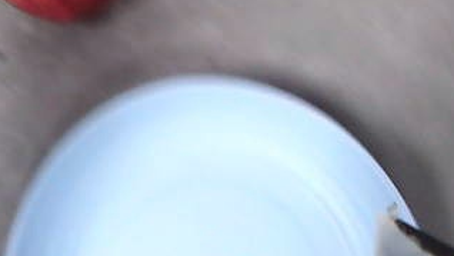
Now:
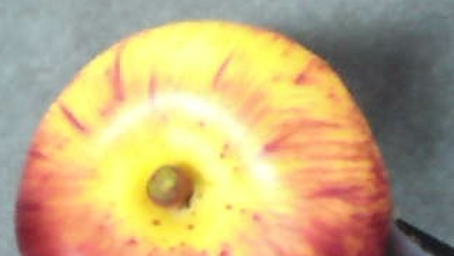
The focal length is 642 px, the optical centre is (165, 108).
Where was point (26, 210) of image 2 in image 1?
out of view
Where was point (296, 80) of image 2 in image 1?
out of view
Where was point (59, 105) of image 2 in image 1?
out of view
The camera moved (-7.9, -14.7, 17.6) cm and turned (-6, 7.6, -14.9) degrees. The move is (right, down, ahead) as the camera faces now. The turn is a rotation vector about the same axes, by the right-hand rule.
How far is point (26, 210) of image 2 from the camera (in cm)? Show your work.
Same point in image 1: out of view, so can't triangulate
Depth ≈ 11.4 cm
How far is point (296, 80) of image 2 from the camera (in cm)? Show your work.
Same point in image 1: out of view, so can't triangulate
Depth ≈ 10.5 cm
